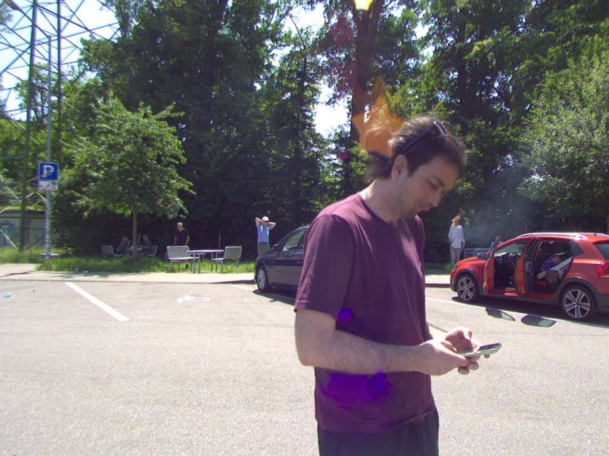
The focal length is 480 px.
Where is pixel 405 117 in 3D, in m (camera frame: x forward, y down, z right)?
(1.34, -0.30, 0.29)

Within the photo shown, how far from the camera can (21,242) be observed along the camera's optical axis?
1317 inches

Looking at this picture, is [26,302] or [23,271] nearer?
[26,302]

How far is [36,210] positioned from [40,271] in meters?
25.6

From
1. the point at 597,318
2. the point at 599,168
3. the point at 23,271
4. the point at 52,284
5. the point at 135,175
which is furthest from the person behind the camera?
the point at 135,175

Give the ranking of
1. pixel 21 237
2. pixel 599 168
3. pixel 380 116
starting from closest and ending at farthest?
pixel 380 116
pixel 599 168
pixel 21 237

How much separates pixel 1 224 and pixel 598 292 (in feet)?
141

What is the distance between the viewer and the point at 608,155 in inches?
609

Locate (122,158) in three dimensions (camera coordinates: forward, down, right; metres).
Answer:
(18.14, -2.45, -6.55)

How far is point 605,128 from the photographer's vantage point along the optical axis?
53.4ft

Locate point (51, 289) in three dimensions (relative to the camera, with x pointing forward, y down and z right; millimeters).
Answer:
(12397, 1441, -6158)

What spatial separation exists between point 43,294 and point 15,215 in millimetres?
32257

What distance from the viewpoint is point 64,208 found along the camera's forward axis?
31.0m

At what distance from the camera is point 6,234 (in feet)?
129

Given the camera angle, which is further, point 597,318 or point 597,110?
point 597,110

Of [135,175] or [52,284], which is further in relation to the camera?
[135,175]

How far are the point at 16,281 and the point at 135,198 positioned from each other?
508 centimetres

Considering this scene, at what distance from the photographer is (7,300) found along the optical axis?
10.4 meters

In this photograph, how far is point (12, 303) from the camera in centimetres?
1007

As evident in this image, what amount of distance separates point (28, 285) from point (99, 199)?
5.86 metres

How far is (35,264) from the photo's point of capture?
2003 cm

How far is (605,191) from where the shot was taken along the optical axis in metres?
16.5

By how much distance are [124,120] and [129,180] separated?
2817mm
